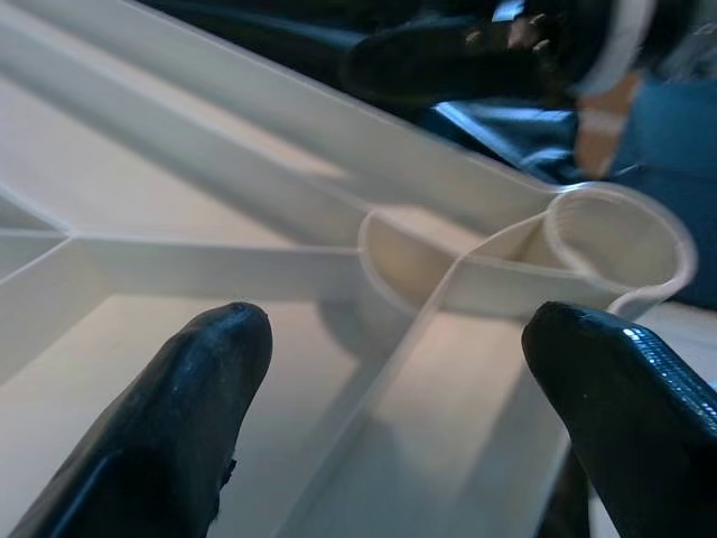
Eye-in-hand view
Less than 30 centimetres between the lens and point column 73, row 128? Reply YES or NO.
YES.
Less than 30 centimetres between the lens and point column 433, row 76? Reply YES or NO.
YES.
Less than 30 centimetres between the lens and point column 167, row 184? Reply YES or NO.
YES.
Less than 20 centimetres between the lens and point column 257, row 372? Reply YES or NO.
YES.
Less than 30 centimetres between the lens and point column 28, row 119? Reply YES or NO.
YES.
Less than 30 centimetres between the lens and point column 579, row 49? Reply YES or NO.
YES.
Where along the depth axis is point column 63, row 234, counting from the camera, in centimeters?
About 14.0 centimetres.
What's the as-the-crow-flies distance from point column 73, row 128 to point column 433, row 76, in centimeters?
About 17.3 centimetres.
